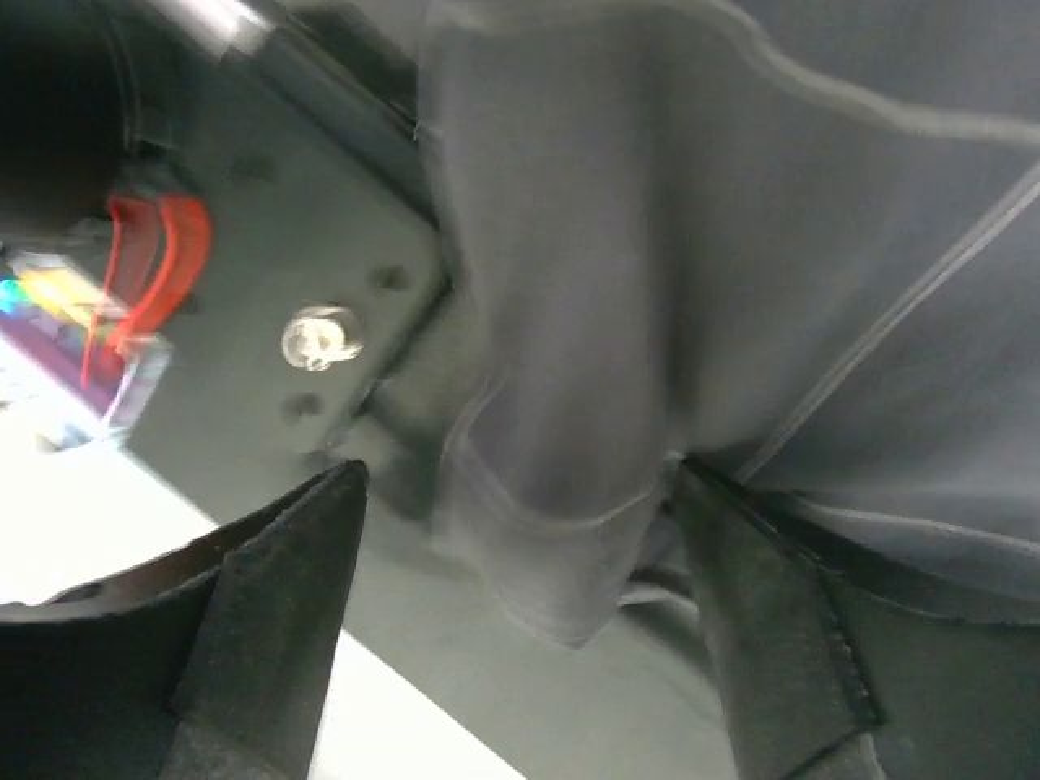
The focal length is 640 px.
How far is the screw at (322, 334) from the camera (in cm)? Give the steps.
True size ≈ 1.5 cm
Edge pixels: (322, 304), (322, 369)
Apparent size = 369 − 304 = 65 px
Distance from the camera = focal length × true size ÷ apparent size = 640 × 1.5 ÷ 65 = 14.8 cm
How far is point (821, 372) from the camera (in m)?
0.132
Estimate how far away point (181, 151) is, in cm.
14.5
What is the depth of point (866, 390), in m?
0.132
